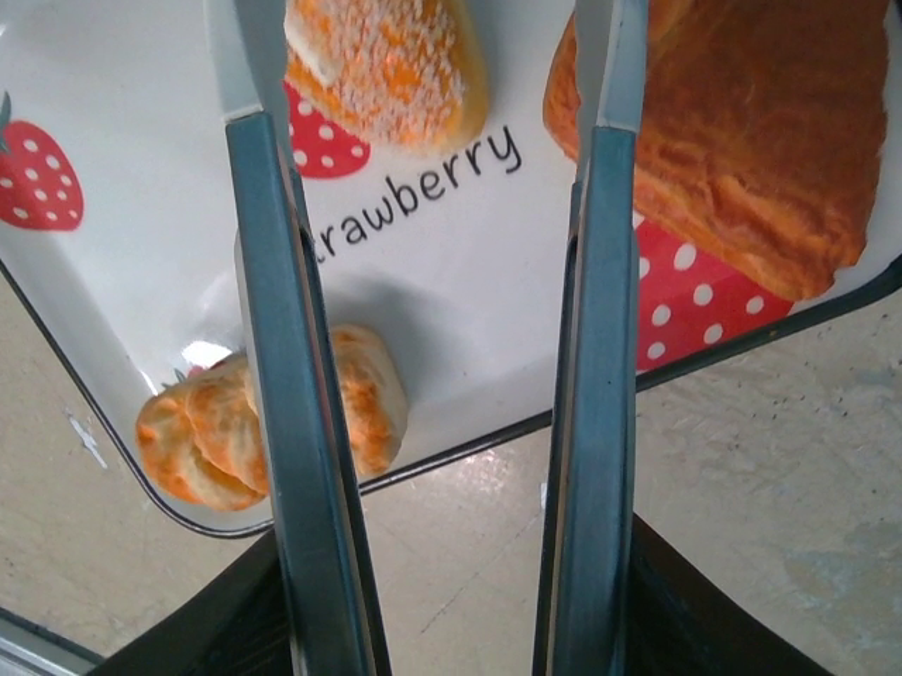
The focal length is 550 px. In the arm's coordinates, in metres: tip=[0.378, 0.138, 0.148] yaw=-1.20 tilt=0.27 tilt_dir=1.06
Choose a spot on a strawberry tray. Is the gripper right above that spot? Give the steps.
Strawberry tray: pixel (465, 280)
Where the gripper would land: (519, 325)
Gap right in the picture ~ -0.022 m
Gap up in the picture ~ 0.018 m
Picture right, in the arm's axes = (cos(yaw), sin(yaw)) = (cos(-1.20), sin(-1.20)) = (0.362, -0.932)
Picture up, in the arm's axes = (-sin(yaw), cos(yaw)) = (0.932, 0.362)
Move = gap right * picture right + gap up * picture up = -0.022 * (0.362, -0.932) + 0.018 * (0.932, 0.362) = (0.009, 0.027) m
Goal = tip + move = (0.378, 0.138) + (0.009, 0.027) = (0.387, 0.165) m
Distance to move = sqrt(0.009**2 + 0.027**2) = 0.028 m
Lined up (within 0.02 m)? 0.028 >= 0.02, so no
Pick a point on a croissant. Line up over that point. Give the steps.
Croissant: pixel (746, 127)
Where the gripper would land: (519, 325)
Gap right in the picture ~ 0.064 m
Gap up in the picture ~ 0.071 m
Picture right, in the arm's axes = (cos(yaw), sin(yaw)) = (cos(-1.20), sin(-1.20)) = (0.362, -0.932)
Picture up, in the arm's axes = (-sin(yaw), cos(yaw)) = (0.932, 0.362)
Move = gap right * picture right + gap up * picture up = 0.064 * (0.362, -0.932) + 0.071 * (0.932, 0.362) = (0.089, -0.034) m
Goal = tip + move = (0.378, 0.138) + (0.089, -0.034) = (0.467, 0.104) m
Distance to move = sqrt(0.089**2 + (-0.034)**2) = 0.095 m
Already lined up (within 0.02 m)? 0.095 >= 0.02, so no
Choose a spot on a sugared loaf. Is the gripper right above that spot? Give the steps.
Sugared loaf: pixel (381, 57)
Where the gripper would land: (519, 325)
Gap right in the picture ~ -0.040 m
Gap up in the picture ~ 0.094 m
Picture right, in the arm's axes = (cos(yaw), sin(yaw)) = (cos(-1.20), sin(-1.20)) = (0.362, -0.932)
Picture up, in the arm's axes = (-sin(yaw), cos(yaw)) = (0.932, 0.362)
Move = gap right * picture right + gap up * picture up = -0.040 * (0.362, -0.932) + 0.094 * (0.932, 0.362) = (0.073, 0.071) m
Goal = tip + move = (0.378, 0.138) + (0.073, 0.071) = (0.451, 0.209) m
Distance to move = sqrt(0.073**2 + 0.071**2) = 0.102 m
Lined up (within 0.02 m)? 0.102 >= 0.02, so no
